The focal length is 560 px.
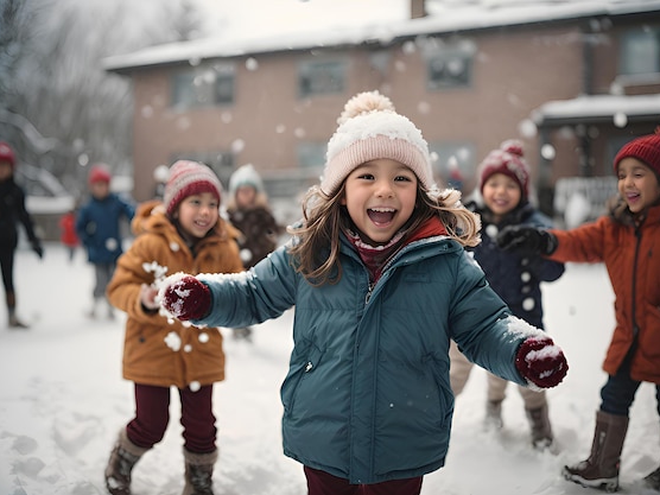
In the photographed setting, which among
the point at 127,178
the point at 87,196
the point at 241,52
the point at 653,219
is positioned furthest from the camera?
the point at 127,178

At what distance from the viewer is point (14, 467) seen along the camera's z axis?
2511mm

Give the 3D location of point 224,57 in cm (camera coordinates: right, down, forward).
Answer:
(-317, -574, 1693)

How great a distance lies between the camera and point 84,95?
80.5 feet

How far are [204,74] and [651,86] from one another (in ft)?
41.0

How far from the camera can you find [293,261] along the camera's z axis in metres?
1.91

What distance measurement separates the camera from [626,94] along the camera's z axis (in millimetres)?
13241

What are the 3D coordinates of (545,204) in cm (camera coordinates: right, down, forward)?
(499, -99, 1282)

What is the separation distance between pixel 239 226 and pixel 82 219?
229 centimetres

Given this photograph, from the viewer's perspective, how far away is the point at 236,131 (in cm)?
1730

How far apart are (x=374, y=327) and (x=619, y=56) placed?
1392cm

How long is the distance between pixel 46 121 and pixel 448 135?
691 inches

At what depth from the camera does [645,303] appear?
2492mm

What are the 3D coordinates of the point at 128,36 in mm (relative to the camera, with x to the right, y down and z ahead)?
(-6874, -7223, 19230)

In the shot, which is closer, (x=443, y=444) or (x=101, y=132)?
(x=443, y=444)

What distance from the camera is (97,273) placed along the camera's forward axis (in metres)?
6.59

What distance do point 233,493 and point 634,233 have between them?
7.39 feet

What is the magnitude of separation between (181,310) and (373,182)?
0.73 m

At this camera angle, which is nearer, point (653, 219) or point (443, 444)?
point (443, 444)

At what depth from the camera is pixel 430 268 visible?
1785mm

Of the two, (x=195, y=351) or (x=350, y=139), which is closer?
(x=350, y=139)

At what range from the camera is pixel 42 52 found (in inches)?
375

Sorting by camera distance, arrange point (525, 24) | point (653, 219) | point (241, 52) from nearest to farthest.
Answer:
point (653, 219) → point (525, 24) → point (241, 52)
